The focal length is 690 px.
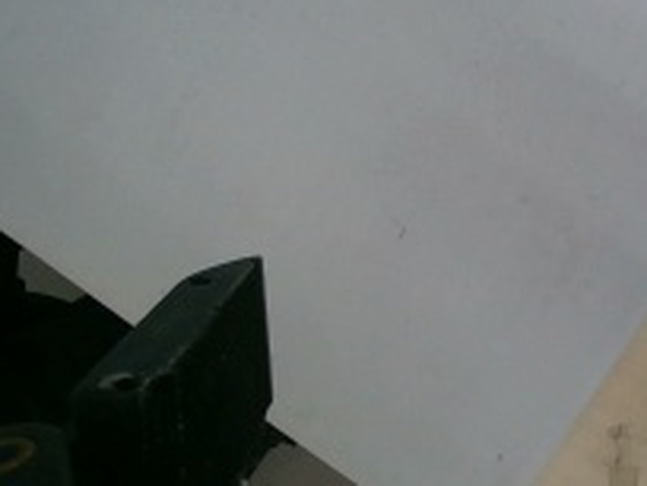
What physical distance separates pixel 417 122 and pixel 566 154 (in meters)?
0.06

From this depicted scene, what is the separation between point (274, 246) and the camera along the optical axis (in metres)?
0.31

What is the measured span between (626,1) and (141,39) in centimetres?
21.1

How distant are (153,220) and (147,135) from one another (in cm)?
3.8

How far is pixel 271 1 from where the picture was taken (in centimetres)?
31.1

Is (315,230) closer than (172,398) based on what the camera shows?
No

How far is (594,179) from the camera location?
27.2 cm

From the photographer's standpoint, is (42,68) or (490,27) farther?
(42,68)

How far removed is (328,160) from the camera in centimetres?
30.1

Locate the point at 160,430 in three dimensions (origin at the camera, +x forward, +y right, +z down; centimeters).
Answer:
(7.1, -1.6, 1.9)

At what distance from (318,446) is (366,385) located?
0.03 m

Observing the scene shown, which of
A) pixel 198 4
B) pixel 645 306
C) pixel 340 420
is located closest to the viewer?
pixel 645 306

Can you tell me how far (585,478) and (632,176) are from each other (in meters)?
0.13

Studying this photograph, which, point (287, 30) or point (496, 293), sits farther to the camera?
point (287, 30)

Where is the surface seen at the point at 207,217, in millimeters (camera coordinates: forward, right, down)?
(314, -49, -11)

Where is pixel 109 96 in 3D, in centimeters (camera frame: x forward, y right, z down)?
(32.8, -9.3, -6.5)

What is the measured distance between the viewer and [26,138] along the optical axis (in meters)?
0.34

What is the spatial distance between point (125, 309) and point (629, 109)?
0.767 ft

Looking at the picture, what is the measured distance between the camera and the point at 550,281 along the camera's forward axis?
0.28 meters

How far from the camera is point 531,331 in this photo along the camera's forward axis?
277 millimetres

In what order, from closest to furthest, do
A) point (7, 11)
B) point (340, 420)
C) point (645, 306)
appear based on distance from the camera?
point (645, 306) < point (340, 420) < point (7, 11)

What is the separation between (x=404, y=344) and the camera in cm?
29.0

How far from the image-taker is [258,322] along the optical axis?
0.330 feet
